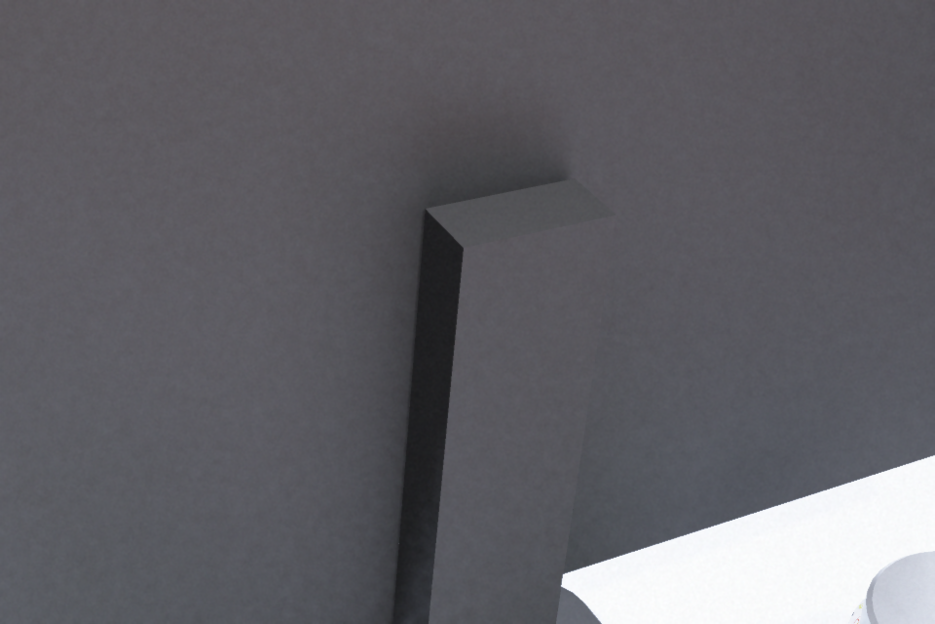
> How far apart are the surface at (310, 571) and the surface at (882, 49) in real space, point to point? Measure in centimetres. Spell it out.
twenty-seven centimetres
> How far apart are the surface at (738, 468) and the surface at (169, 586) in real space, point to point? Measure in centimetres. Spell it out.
twenty-four centimetres
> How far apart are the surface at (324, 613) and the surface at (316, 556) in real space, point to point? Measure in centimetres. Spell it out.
three centimetres
